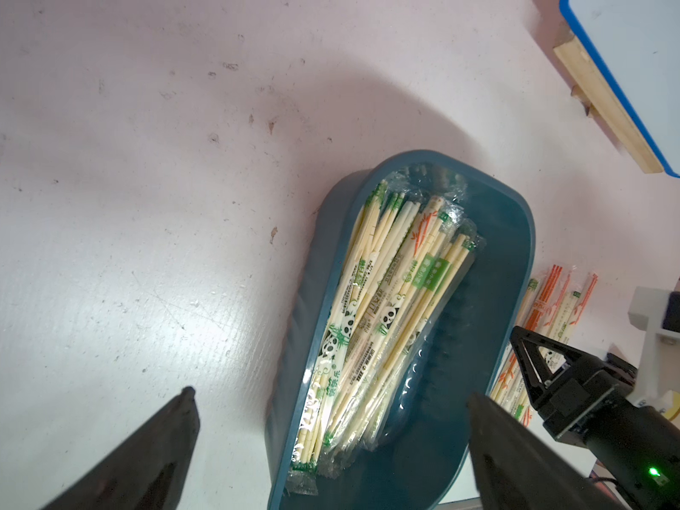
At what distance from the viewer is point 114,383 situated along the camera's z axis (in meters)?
0.164

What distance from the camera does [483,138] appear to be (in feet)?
0.822

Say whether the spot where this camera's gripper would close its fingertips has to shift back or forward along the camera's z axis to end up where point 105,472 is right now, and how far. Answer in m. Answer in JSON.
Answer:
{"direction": "back", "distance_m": 0.032}

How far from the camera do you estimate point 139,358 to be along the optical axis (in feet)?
0.547

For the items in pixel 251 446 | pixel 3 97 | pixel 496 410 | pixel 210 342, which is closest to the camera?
pixel 496 410

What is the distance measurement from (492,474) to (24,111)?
0.736 feet

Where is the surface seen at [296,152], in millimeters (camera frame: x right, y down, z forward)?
(-28, -61, 180)

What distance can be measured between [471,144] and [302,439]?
26.0 cm

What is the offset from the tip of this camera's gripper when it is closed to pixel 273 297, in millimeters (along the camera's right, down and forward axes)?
(-43, -22, 100)

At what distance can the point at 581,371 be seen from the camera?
26.1cm

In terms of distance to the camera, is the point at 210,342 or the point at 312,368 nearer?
the point at 312,368

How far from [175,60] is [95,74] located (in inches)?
1.44

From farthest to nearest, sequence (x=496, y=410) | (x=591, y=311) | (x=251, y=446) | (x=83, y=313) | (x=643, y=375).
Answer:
(x=591, y=311) → (x=643, y=375) → (x=251, y=446) → (x=83, y=313) → (x=496, y=410)

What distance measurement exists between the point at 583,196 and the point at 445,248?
23.3 cm

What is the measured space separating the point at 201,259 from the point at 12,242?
83 millimetres

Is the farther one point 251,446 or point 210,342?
point 251,446

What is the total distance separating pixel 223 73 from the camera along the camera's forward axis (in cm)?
15.2

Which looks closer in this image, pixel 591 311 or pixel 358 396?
pixel 358 396

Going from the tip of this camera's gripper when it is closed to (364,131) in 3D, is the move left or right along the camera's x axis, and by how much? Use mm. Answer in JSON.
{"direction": "right", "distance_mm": 21}

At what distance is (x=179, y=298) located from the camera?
0.169m

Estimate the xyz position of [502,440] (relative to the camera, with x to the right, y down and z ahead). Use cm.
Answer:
(4.3, 4.6, 7.9)

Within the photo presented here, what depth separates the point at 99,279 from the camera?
14.8 centimetres

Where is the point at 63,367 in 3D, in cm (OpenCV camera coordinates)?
(-15.2, 5.8, 15.0)

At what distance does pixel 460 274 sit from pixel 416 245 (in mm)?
52

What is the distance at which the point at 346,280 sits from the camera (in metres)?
0.207

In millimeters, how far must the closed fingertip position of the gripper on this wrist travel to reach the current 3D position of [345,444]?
173

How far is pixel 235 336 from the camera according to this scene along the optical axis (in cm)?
19.1
